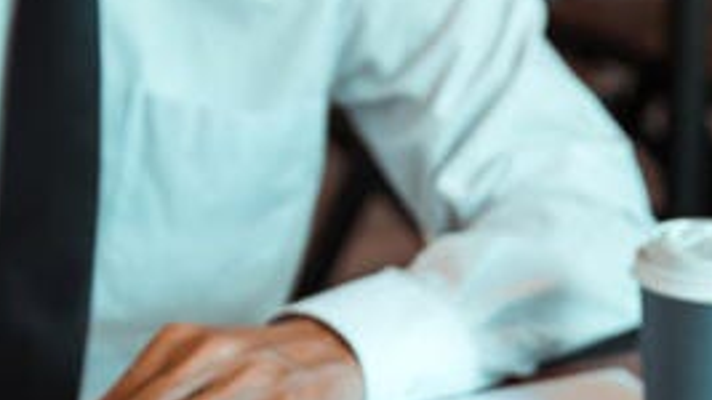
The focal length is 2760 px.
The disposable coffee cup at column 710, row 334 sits 1.31 m from the camera.
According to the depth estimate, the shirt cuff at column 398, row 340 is 1.42 m from the camera.
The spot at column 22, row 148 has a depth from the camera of 1.50 m.
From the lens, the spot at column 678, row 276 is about 1.31 m away.
